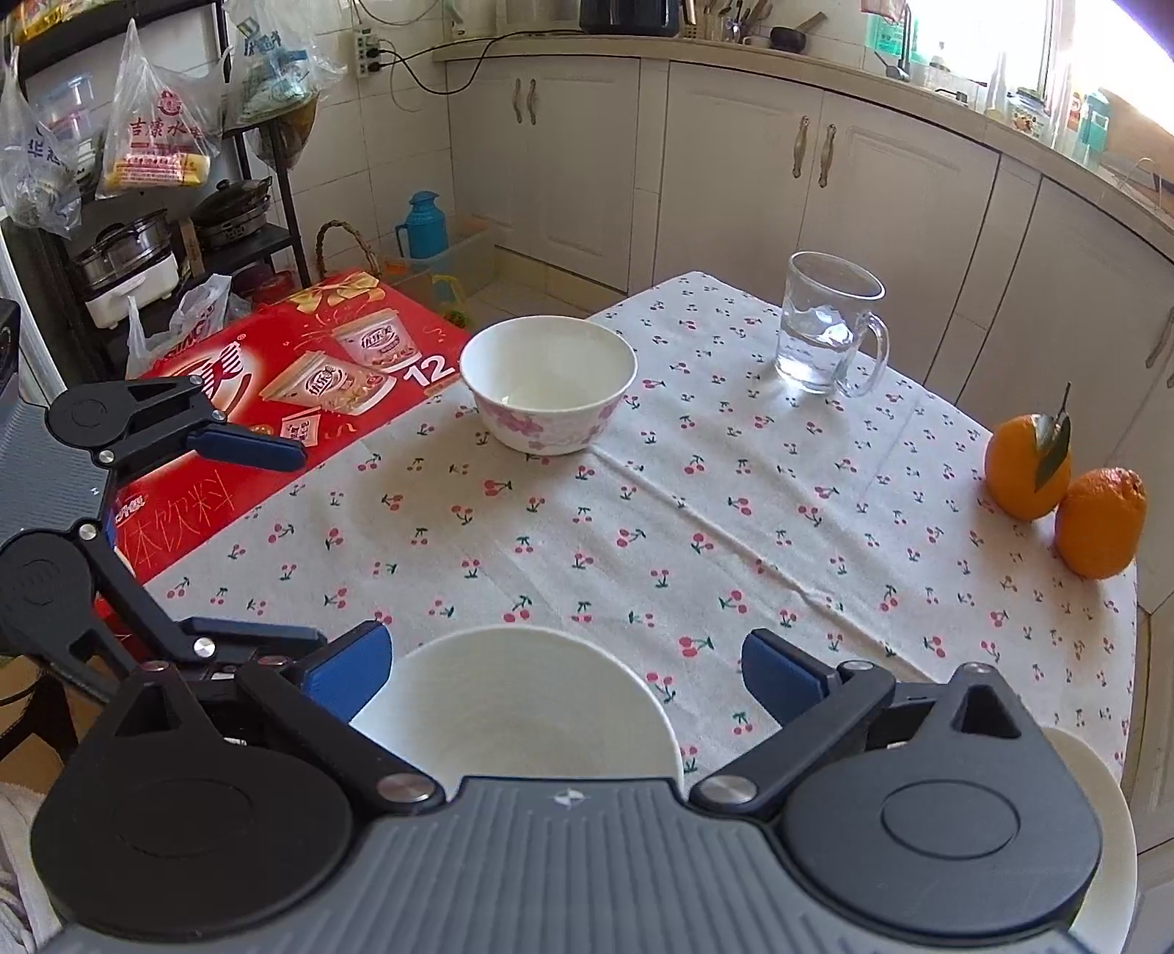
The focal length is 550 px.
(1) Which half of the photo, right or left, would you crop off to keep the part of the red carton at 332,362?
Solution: right
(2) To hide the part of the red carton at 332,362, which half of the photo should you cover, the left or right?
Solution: left
